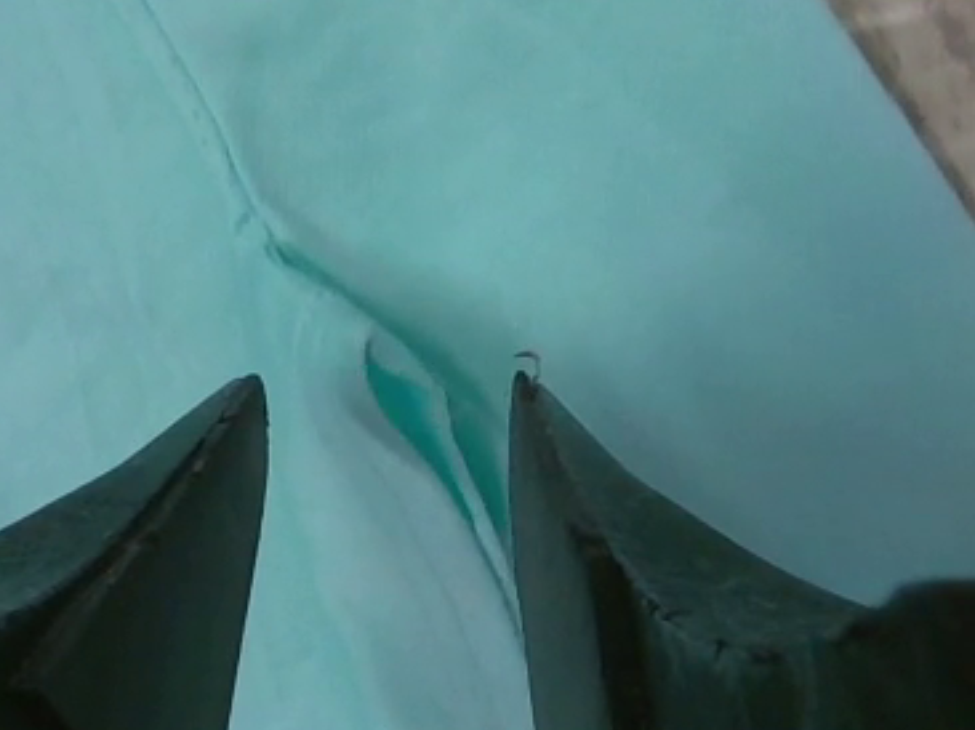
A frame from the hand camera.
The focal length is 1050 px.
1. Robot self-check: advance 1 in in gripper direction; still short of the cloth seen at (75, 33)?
yes
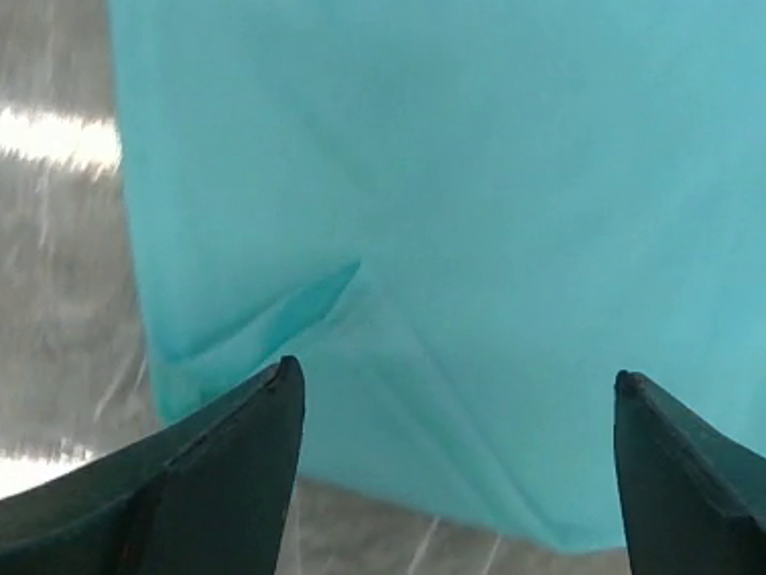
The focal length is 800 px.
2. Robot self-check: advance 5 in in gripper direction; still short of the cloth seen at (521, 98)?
yes
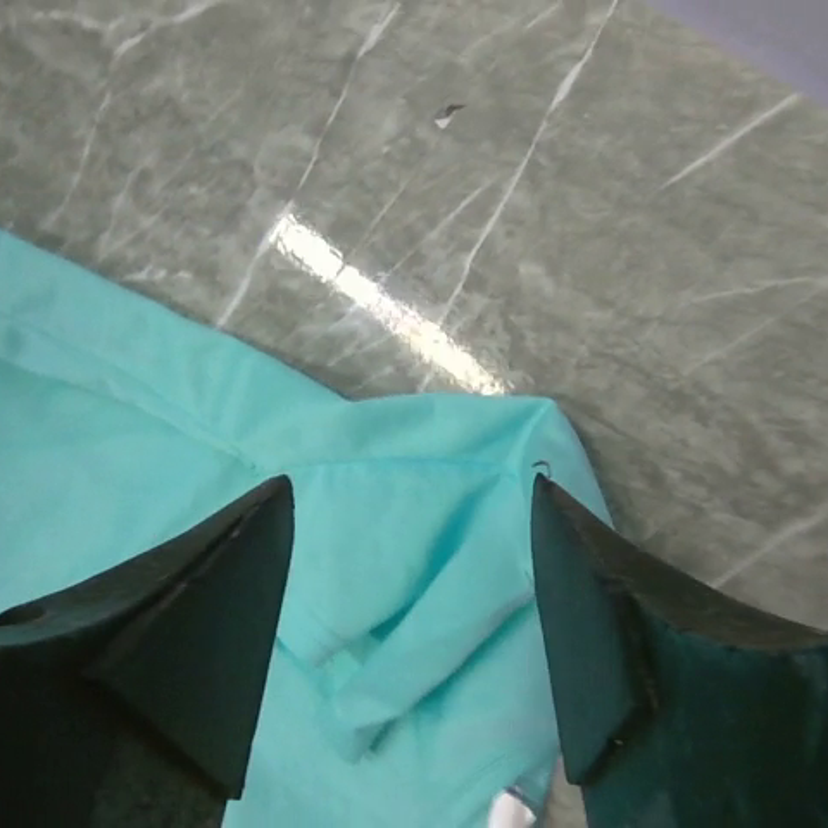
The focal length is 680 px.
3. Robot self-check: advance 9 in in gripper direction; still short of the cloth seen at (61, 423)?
no
